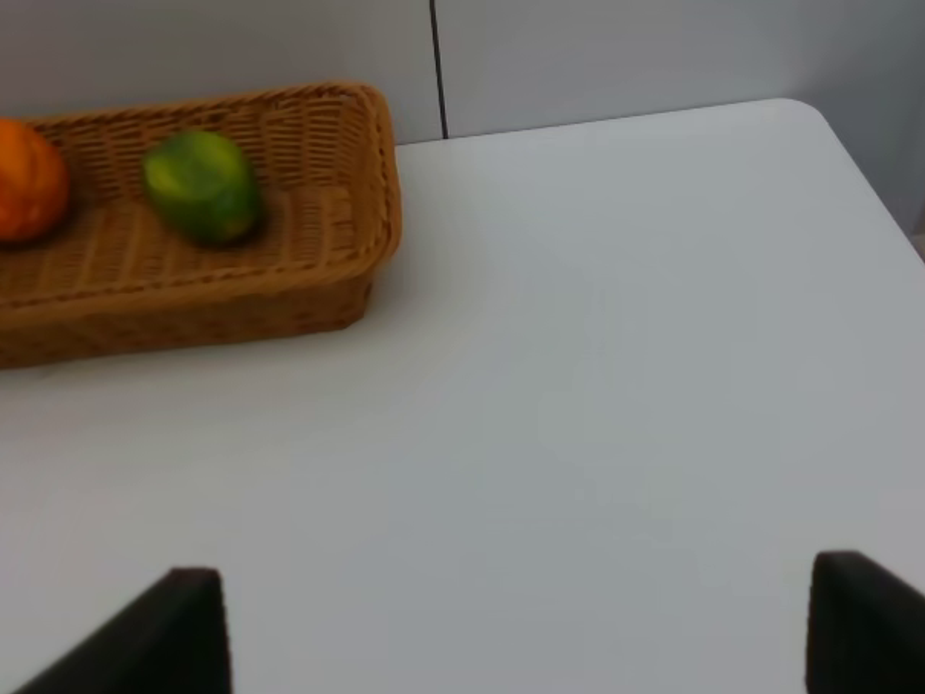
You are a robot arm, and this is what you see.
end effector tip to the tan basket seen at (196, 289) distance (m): 0.393
